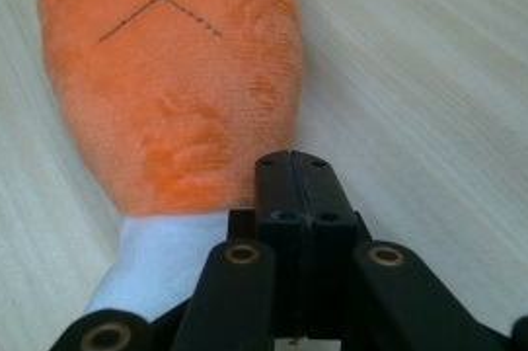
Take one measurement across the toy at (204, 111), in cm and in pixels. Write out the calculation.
Actual size ≈ 5.9 cm
Edges: (67, 123), (294, 104)
Size in the image = √((294 − 67)² + (123 − 104)²) = 228 px
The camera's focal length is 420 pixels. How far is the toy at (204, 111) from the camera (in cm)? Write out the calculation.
Depth = focal length × actual size / size in the image = 420 × 5.9 / 228 = 10.9 cm
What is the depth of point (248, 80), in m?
0.104
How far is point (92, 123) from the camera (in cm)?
10.4
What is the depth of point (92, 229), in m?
0.134
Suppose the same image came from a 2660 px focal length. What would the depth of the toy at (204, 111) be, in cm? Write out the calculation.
Depth = focal length × actual size / size in the image = 2660 × 5.9 / 228 = 68.8 cm
